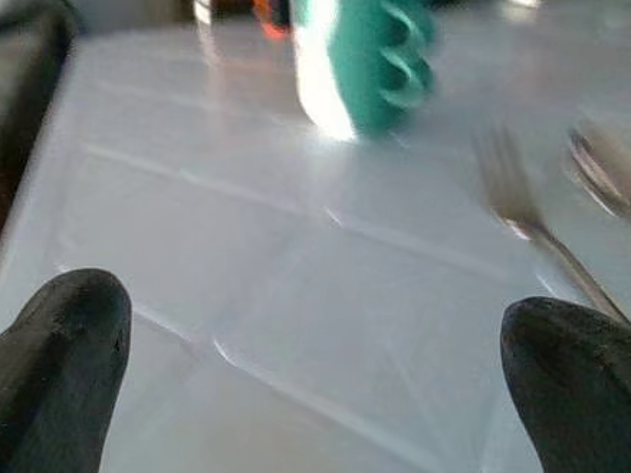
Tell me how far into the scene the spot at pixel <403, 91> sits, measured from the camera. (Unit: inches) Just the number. 14.5
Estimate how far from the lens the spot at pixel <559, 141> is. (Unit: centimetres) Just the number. 38.3
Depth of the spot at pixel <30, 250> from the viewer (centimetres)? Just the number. 29.8
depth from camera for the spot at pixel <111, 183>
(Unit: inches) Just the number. 14.3
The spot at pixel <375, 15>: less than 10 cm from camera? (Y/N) N
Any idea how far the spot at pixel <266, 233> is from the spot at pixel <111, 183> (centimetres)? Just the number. 12.5
